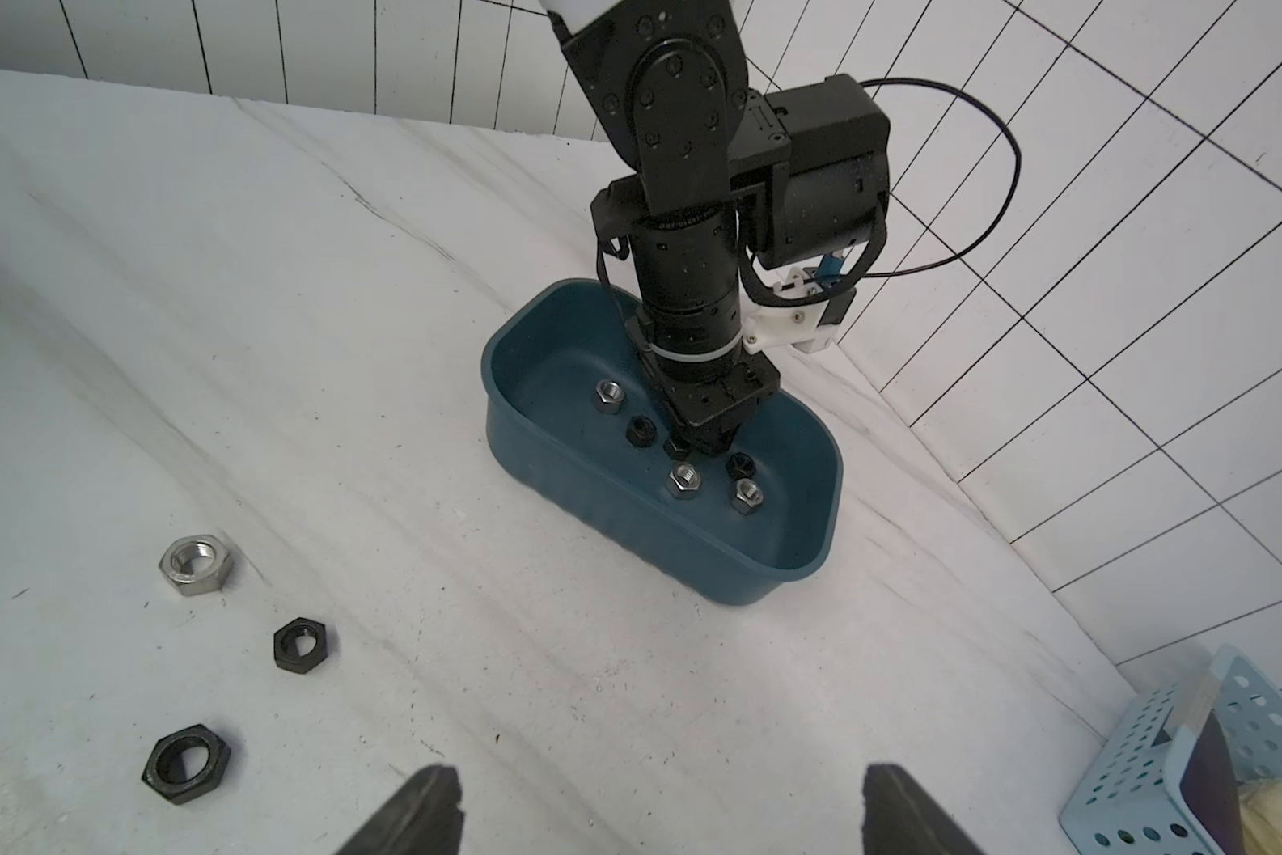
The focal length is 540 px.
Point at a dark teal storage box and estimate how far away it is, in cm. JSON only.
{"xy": [665, 545], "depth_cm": 34.0}
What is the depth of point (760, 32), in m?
0.653
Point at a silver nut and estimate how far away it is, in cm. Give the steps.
Position in the image: (197, 566)
Edge pixels: (176, 540), (222, 586)
Size in pixels = √((222 - 176)² + (586 - 540)²) = 65 px
Real size ≈ 3.0 cm
Distance = focal length · real size / size in pixels = 540 · 3.0 / 65 = 24.9 cm
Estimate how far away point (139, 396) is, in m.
0.302
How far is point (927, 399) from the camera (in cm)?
60.3
